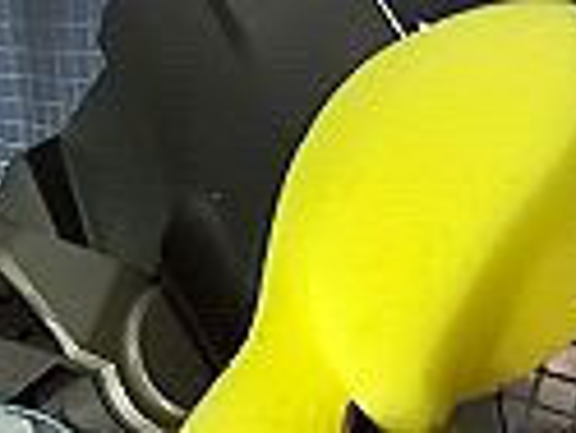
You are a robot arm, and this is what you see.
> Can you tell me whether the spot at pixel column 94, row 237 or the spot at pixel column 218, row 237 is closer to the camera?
spot at pixel column 218, row 237
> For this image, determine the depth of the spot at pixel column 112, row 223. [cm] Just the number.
48.5
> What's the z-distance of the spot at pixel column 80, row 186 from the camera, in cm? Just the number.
51.5
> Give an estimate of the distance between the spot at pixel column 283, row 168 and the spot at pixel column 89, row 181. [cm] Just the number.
31.9
